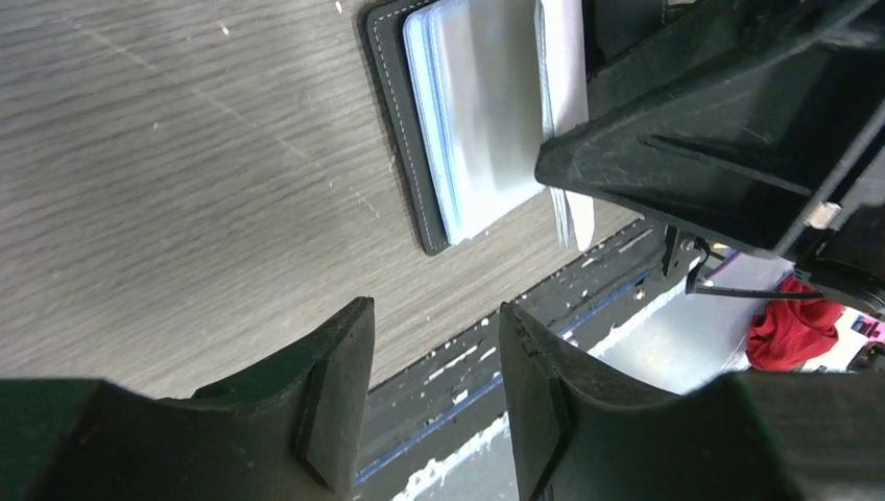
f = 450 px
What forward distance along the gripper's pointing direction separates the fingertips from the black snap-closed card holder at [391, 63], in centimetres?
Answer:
Roughly 6.9 centimetres
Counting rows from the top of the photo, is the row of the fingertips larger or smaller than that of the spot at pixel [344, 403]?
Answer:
Smaller
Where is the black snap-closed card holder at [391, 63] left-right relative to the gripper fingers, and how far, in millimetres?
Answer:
Left: 15 millimetres
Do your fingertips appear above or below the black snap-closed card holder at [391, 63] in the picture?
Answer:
Below
